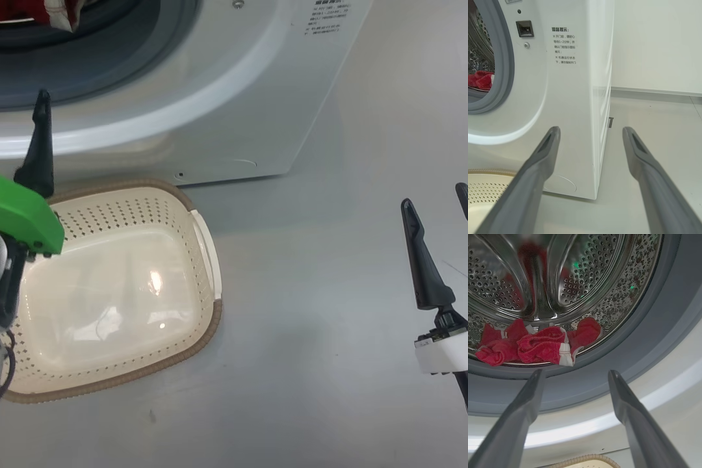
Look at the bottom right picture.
pixel column 649, row 314 depth from viewpoint: 16.9 centimeters
camera depth of pixel column 664, row 301: 15.5 centimeters
viewer distance to pixel column 649, row 308: 16.9 centimeters
pixel column 631, row 335 or pixel column 665, row 308 farther away: pixel column 631, row 335
measured distance pixel column 631, row 335 to pixel column 652, row 319: 2.8 centimeters
